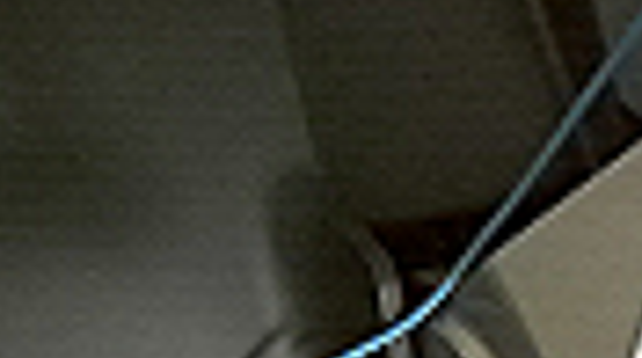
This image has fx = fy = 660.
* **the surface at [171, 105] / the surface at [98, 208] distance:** 59 mm
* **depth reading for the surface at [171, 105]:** 304 mm
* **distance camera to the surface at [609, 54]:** 393 mm
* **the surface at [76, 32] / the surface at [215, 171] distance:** 90 mm
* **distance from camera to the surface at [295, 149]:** 320 mm
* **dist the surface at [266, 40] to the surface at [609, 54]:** 191 mm
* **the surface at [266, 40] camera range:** 325 mm
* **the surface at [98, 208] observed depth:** 283 mm
